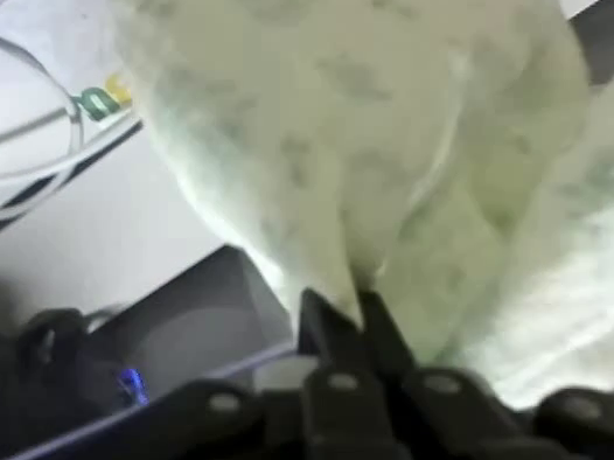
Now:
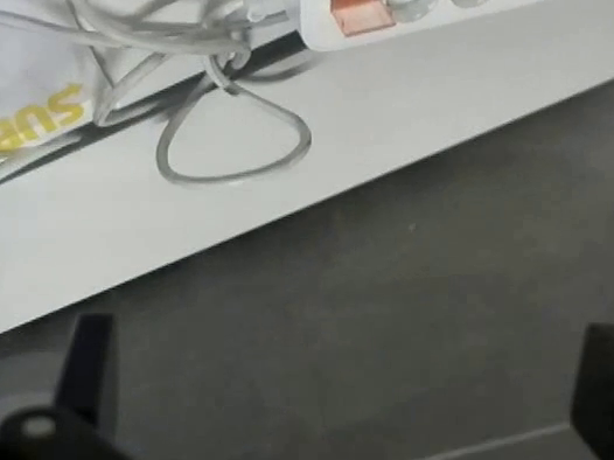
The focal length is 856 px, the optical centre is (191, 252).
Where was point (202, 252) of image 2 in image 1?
hidden
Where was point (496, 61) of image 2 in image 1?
out of view
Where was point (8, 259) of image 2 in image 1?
[153, 212]
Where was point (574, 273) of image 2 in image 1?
out of view
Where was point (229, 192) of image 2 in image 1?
hidden
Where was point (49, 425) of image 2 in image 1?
on the gripper
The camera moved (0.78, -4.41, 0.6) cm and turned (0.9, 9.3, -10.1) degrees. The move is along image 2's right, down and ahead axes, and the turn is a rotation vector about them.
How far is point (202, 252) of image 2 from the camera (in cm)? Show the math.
Match in image 1: hidden, so can't triangulate
Depth by eye ≈ 77.1 cm
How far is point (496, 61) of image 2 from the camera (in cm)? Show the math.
Match in image 1: out of view, so can't triangulate
Depth by eye ≈ 65.2 cm
